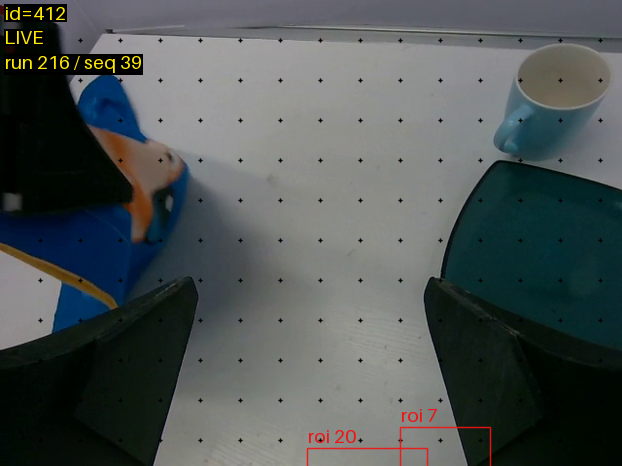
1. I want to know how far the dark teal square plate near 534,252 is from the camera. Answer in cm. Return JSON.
{"answer_cm": 38.5}
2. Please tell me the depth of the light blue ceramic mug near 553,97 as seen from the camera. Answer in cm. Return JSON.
{"answer_cm": 39.8}
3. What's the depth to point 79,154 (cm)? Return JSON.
{"answer_cm": 23.3}
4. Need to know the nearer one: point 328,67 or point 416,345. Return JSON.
{"answer": "point 416,345"}
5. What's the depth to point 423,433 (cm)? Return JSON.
{"answer_cm": 35.1}
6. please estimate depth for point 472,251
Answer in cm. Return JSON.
{"answer_cm": 39.4}
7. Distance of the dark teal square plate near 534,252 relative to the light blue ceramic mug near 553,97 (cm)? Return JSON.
{"answer_cm": 16.6}
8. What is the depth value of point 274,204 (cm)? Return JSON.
{"answer_cm": 49.3}
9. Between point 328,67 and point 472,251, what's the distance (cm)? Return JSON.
{"answer_cm": 35.1}
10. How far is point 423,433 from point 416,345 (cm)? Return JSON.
{"answer_cm": 7.9}
